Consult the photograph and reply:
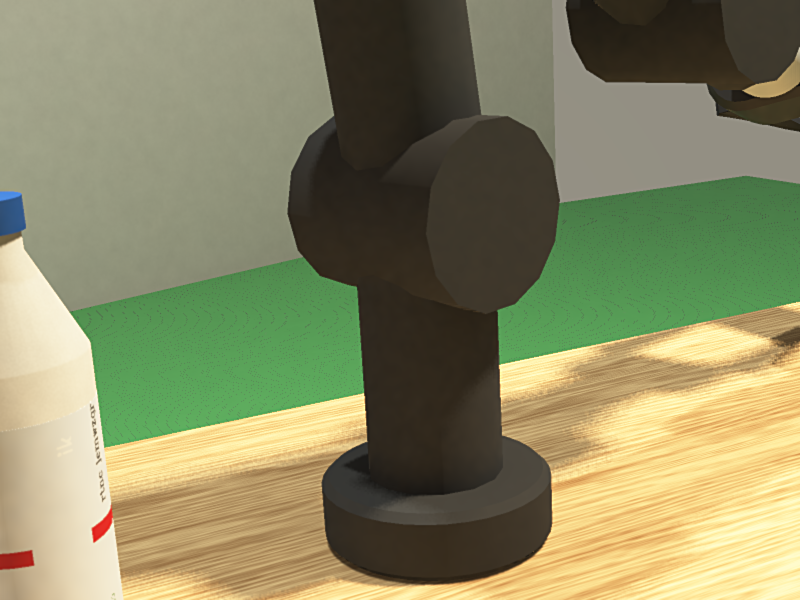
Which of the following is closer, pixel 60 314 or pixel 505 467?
pixel 60 314

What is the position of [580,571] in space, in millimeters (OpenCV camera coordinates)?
(86, 130, 550)

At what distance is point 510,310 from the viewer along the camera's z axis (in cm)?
402.3

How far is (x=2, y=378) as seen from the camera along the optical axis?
1.383 feet

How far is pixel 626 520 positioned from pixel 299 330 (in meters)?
3.355

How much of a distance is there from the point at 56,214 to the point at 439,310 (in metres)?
3.954

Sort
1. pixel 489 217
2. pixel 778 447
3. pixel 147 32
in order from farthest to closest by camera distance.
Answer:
pixel 147 32 > pixel 778 447 > pixel 489 217

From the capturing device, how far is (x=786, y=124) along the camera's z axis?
864 millimetres

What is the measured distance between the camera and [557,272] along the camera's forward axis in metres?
4.535

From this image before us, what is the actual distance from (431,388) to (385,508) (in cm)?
6.1

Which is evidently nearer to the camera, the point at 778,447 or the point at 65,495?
the point at 65,495

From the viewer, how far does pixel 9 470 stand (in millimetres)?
430

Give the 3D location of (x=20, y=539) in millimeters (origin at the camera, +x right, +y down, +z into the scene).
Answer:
(-144, 91, 437)

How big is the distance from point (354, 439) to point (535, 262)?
23.4 centimetres

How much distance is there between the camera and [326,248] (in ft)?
1.817

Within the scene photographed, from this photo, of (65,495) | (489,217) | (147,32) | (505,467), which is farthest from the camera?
(147,32)

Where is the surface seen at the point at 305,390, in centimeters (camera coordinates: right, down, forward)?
(-27.1, 26.0, 330.2)

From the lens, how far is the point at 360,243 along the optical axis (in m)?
0.532

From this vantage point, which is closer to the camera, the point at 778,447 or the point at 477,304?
the point at 477,304

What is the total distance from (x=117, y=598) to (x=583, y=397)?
0.398 metres

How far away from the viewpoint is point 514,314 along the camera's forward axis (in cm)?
397.0

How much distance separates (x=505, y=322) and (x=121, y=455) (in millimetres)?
3194

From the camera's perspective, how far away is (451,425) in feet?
1.812
